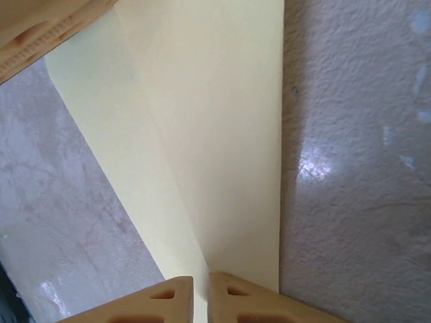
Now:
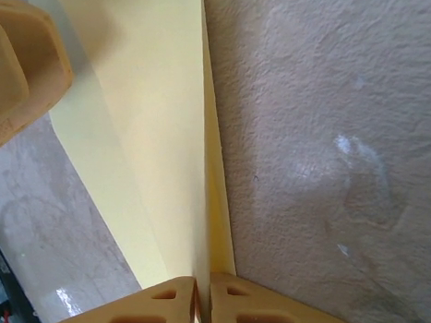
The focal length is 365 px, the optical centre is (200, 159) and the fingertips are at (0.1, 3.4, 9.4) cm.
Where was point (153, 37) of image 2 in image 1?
out of view
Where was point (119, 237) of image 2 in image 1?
[123, 192]
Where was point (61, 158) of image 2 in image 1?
[52, 111]
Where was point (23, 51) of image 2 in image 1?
out of view
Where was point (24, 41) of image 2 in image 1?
out of view
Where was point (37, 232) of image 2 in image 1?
[22, 203]
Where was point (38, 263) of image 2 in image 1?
[23, 239]
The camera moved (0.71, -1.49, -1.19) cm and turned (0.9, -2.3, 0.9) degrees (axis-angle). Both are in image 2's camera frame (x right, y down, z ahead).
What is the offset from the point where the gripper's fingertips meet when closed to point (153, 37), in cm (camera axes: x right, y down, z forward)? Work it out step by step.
Same point in image 1: out of view, so can't triangulate
Estimated depth ≈ 8.0 cm
Right of the camera = (x − centre x) × depth / focal length = (153 − 200) × 8.0 / 365 = -1.0 cm
Down from the camera = (y − centre y) × depth / focal length = (37 − 159) × 8.0 / 365 = -2.7 cm
Offset = (right, down, depth) − fingertips = (-1.0, -2.7, 8.0) − (0.1, 3.4, 9.4) = (-1.1, -6.1, -1.4) cm
Between the fingers? no
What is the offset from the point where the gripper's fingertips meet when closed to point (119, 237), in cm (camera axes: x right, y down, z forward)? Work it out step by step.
Same point in image 1: (123, 192)
Lens distortion: small
Corrected for the turn = (123, 192) rotated by (-0.9, 2.3, -0.9) degrees = (139, 199)
Parallax in y = 199 − 237 = -38 px
Pixels from centre = 199 − 159 = 40 px
Depth = (focal length × move down − pixels from centre × move ahead) / parallax = (365 × (-1.49) − 40 × (-1.19)) / (-38) = (-543.85 − (-47.6)) / (-38) = -496.25 / (-38) = 13.1 cm
Right of the camera = (x − centre x) × depth / focal length = (119 − 200) × 13.1 / 365 = -2.9 cm
Down from the camera = (y − centre y) × depth / focal length = (237 − 159) × 13.1 / 365 = 2.8 cm
Offset = (right, down, depth) − fingertips = (-2.9, 2.8, 13.1) − (0.1, 3.4, 9.4) = (-3.0, -0.6, 3.7) cm
Between the fingers? no
